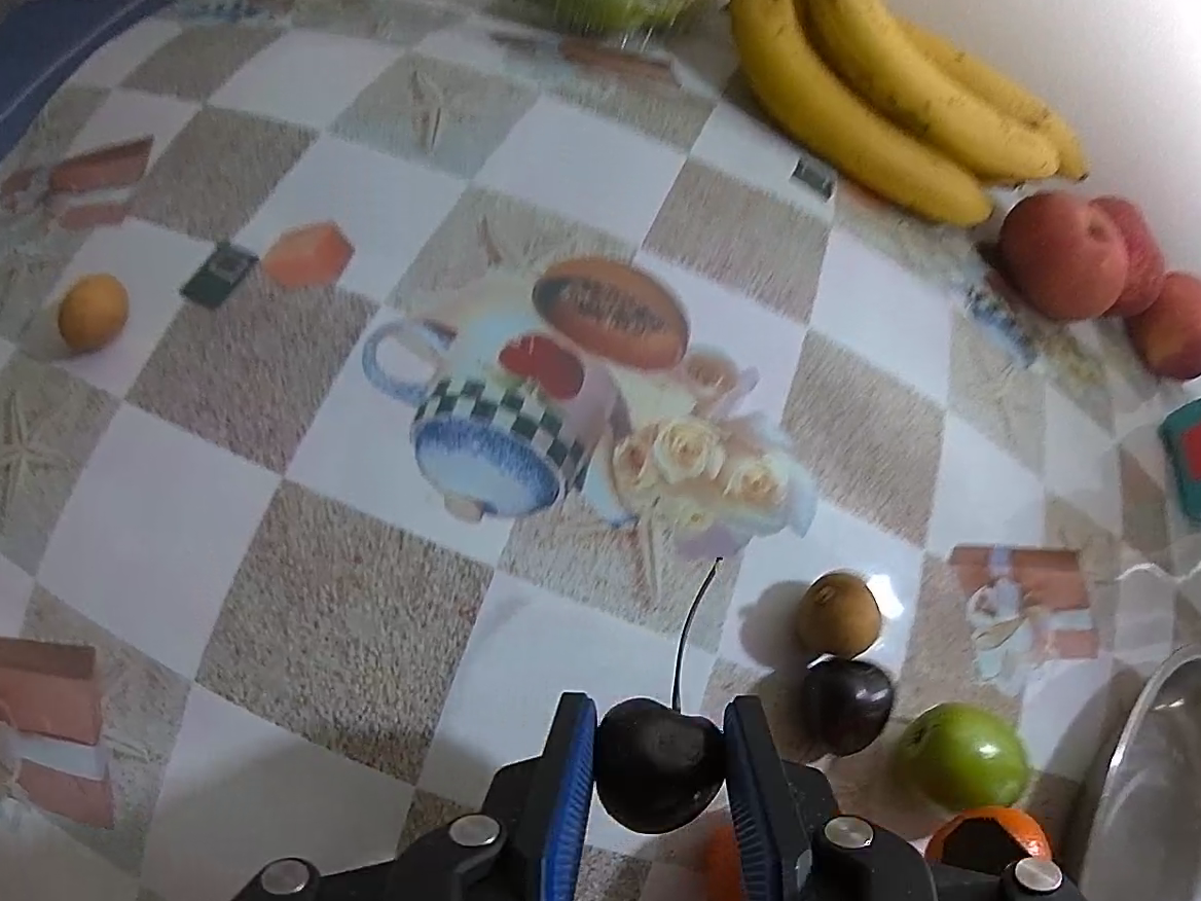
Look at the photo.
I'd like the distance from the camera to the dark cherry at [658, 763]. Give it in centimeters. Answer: Estimated at 11.5 cm.
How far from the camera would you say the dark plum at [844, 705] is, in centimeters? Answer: I'd estimate 16.7 cm.
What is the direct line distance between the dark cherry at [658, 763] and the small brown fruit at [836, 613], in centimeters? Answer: Close to 8.1 cm.
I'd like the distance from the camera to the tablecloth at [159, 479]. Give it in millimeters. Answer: Approximately 141 mm.
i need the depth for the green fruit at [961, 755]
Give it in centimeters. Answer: The depth is 16.4 cm.
